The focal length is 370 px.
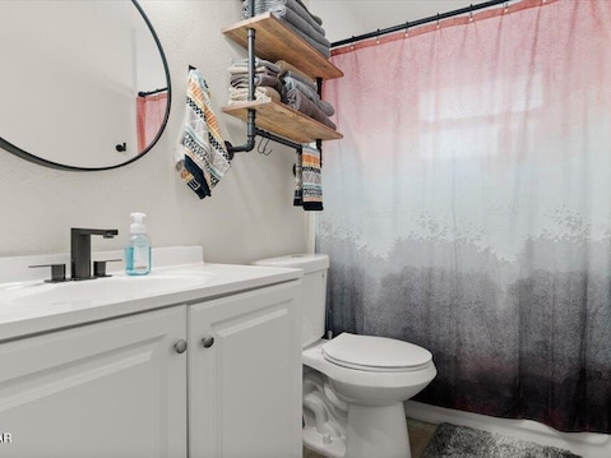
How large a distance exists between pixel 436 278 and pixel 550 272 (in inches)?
19.1

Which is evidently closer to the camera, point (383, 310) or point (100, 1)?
point (100, 1)

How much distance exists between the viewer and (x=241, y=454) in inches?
36.0

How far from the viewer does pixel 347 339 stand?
167 centimetres

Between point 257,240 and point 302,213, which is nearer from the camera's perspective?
point 257,240

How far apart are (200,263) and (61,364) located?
0.80 metres

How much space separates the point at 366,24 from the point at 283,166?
1172mm

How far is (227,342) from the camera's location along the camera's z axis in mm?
882

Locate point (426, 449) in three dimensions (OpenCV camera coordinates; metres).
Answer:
(0.54, 0.99, 1.60)

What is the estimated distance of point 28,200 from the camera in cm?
99

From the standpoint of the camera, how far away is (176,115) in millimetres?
1365

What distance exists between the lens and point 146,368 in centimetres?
72

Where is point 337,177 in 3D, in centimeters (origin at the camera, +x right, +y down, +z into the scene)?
(18, -28, 201)

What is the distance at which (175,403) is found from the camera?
2.51 feet

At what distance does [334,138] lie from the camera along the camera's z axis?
1.87m

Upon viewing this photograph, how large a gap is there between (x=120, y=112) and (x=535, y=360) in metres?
1.90

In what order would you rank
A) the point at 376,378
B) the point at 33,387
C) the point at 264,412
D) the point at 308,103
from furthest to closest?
the point at 308,103, the point at 376,378, the point at 264,412, the point at 33,387

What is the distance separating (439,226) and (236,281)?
1.18 meters

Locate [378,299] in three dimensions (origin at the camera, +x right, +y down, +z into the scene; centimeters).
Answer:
(38, 37, 188)

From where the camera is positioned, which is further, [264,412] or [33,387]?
[264,412]

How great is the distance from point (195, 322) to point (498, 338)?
4.66 feet

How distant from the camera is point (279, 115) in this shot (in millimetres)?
1541

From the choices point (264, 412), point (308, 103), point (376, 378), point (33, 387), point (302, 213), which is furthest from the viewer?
point (302, 213)
